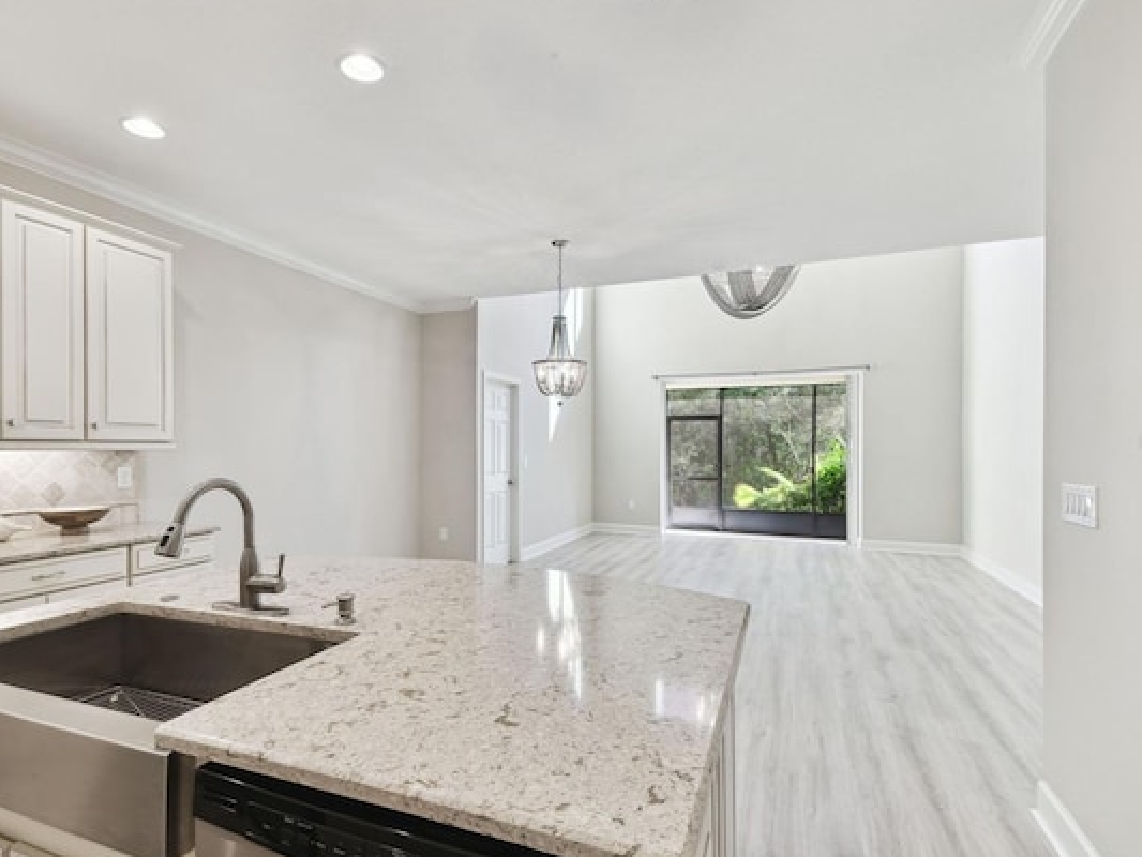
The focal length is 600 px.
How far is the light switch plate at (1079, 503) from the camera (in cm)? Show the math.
Endpoints: (1079, 483), (1079, 526)
Real span: about 12.6 cm
Span in the image = 526 - 483 = 43 px
Depth = focal length * real span / span in the image = 600 * 12.6 / 43 = 175.8 cm
